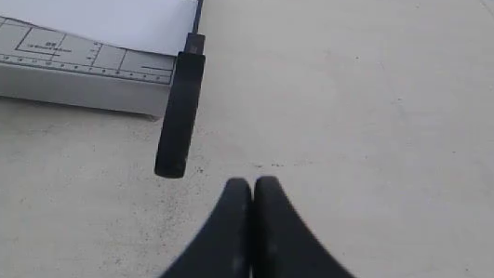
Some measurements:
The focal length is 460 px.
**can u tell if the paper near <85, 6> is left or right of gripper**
left

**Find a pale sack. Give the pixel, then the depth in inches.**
not in the image

